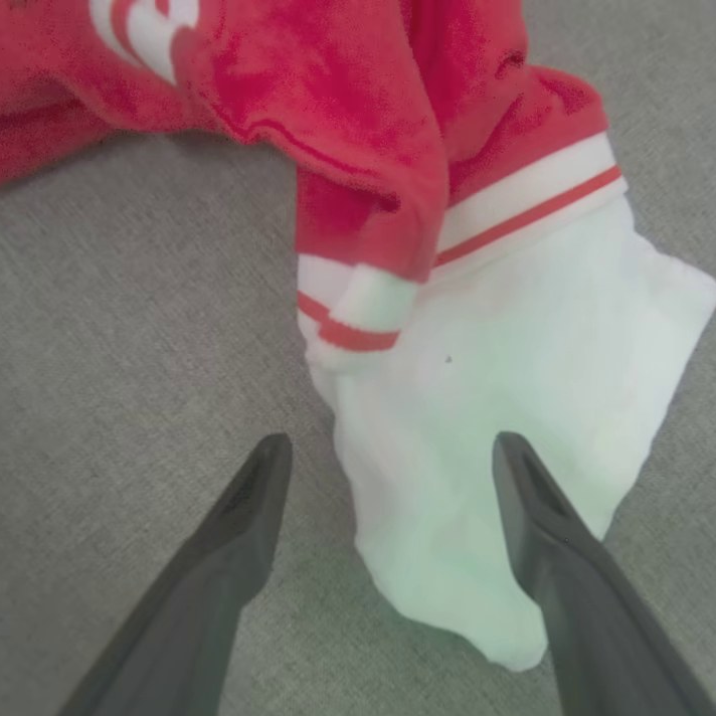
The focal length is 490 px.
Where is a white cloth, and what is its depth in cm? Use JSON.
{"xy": [547, 340], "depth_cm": 14.1}
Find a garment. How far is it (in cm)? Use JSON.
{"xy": [503, 318], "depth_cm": 14.0}
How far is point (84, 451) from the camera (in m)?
0.140
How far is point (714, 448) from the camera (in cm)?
17.2
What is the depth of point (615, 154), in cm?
17.3
